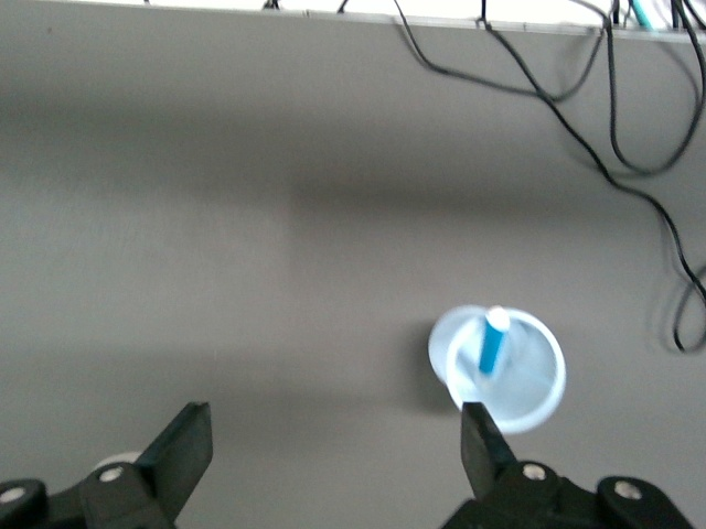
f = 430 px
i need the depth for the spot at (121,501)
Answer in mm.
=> About 93 mm
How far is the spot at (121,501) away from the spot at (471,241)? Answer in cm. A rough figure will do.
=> About 37 cm
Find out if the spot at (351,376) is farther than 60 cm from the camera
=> No
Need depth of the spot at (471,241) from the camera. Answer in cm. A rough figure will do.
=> About 41 cm
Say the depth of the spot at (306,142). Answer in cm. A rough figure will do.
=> About 41 cm
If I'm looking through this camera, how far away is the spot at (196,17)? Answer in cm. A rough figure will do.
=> About 42 cm
